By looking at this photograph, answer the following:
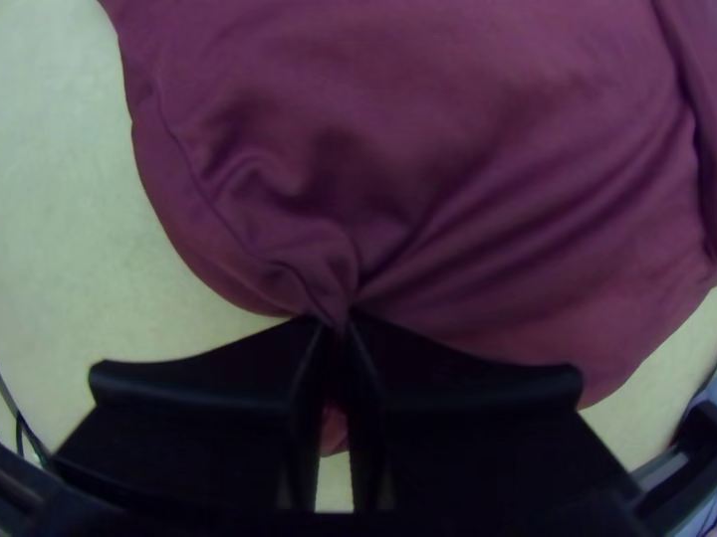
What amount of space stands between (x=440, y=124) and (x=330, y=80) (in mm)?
34

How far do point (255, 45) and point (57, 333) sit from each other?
0.141 meters

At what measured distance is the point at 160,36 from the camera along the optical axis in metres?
0.081

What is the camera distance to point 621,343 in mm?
101

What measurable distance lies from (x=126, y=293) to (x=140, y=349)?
22 mm

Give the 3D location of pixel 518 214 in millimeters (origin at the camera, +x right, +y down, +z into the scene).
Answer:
(48, -15, 95)

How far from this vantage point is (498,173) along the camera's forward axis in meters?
0.093

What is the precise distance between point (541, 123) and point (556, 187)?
21 mm

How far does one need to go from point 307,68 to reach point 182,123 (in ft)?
0.138

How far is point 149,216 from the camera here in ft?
0.307

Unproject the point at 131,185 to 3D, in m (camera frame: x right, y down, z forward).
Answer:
(-0.074, -0.025, 0.091)

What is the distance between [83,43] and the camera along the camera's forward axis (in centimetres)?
7.5

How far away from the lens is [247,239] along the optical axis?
0.093 meters

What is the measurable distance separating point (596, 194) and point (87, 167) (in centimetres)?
17.6

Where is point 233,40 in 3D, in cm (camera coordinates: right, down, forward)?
(-3.9, -7.0, 8.4)

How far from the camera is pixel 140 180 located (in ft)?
0.294

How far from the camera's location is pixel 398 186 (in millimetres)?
92

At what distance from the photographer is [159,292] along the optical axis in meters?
0.101
